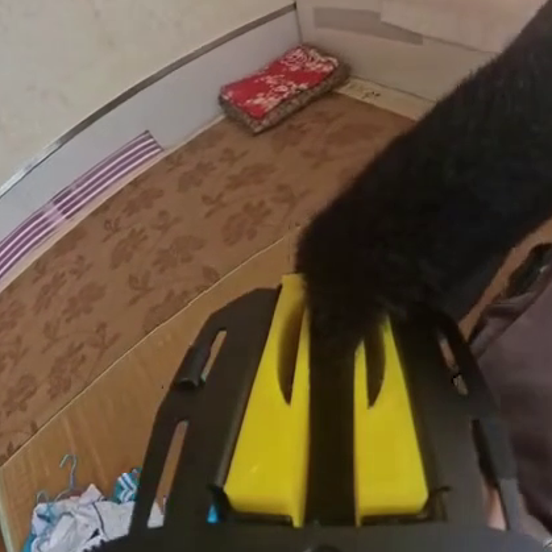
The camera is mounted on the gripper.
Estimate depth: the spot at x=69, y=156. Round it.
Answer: ~60 inches.
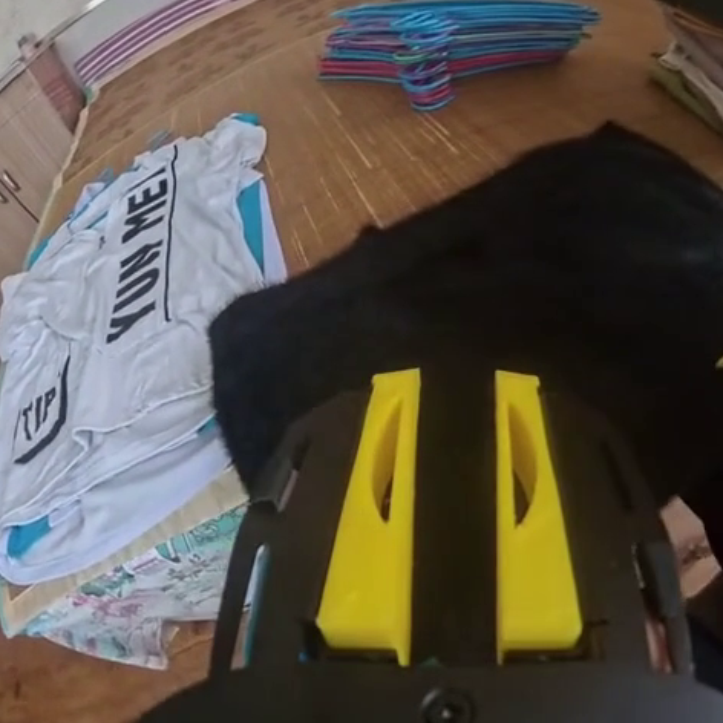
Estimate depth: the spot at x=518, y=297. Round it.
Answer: ~12 inches.
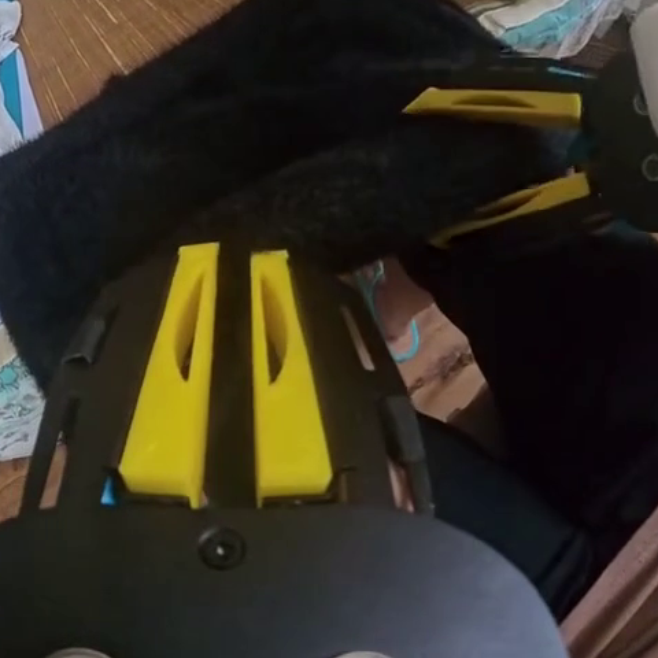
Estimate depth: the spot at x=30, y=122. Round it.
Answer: ~12 inches.
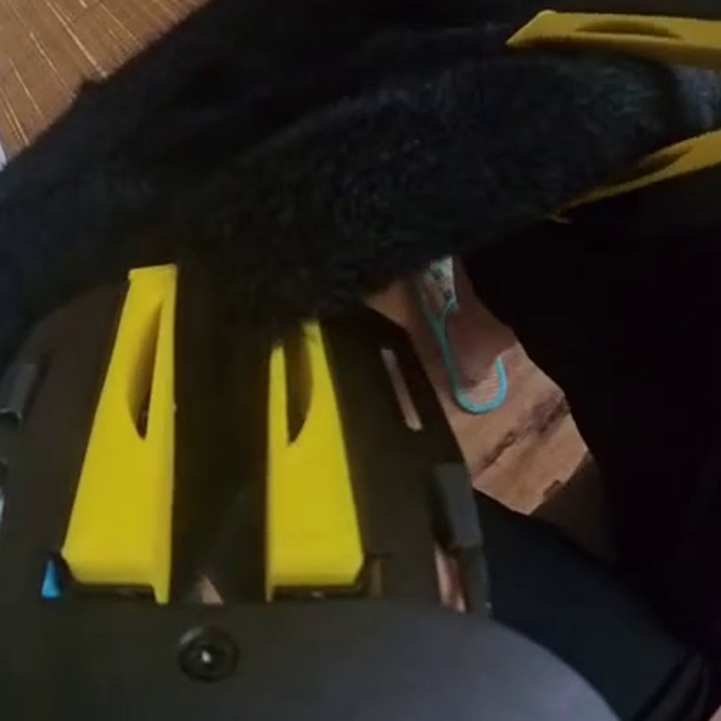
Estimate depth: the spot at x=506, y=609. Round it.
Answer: ~10 inches.
